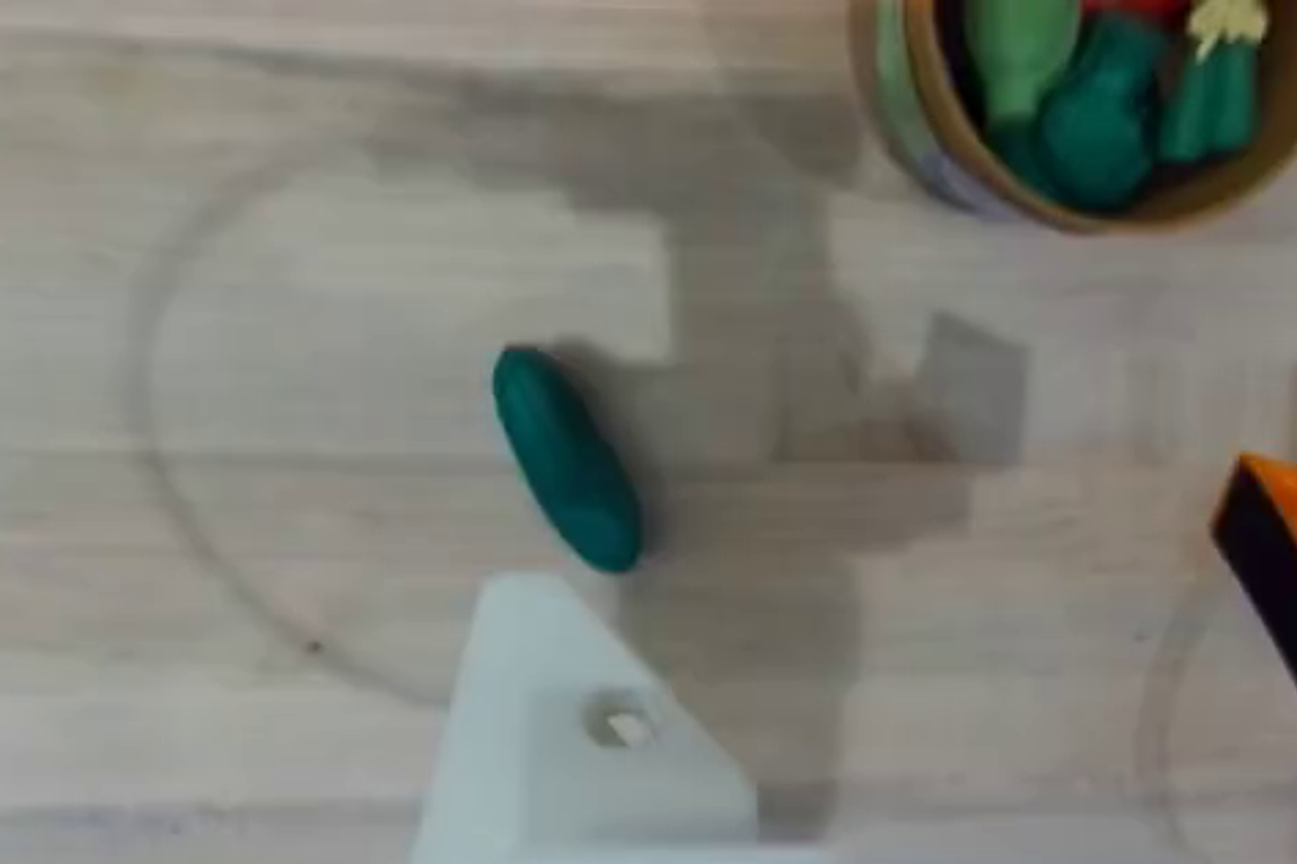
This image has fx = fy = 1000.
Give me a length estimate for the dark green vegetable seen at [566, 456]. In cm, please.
8.9 centimeters
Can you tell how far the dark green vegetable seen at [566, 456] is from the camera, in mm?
359 millimeters
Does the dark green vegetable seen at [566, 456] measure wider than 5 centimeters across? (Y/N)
N
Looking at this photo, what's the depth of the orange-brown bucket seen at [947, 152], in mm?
326 millimeters
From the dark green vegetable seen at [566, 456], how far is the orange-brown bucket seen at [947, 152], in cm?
16.6 centimeters
